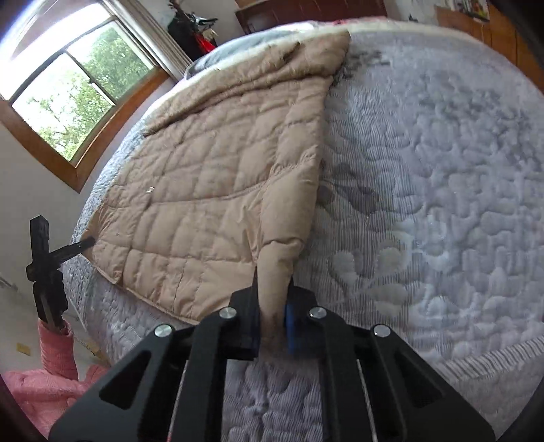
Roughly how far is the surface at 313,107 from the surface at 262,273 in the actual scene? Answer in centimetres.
18.3 centimetres.

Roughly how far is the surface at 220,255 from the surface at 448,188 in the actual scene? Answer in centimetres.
20.2 centimetres.

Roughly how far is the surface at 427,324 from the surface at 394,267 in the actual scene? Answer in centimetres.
4.8 centimetres.

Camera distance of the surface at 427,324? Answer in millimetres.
97 millimetres.

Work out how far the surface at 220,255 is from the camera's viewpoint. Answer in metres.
0.172 metres.

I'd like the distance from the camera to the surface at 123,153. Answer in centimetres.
58.5 centimetres.

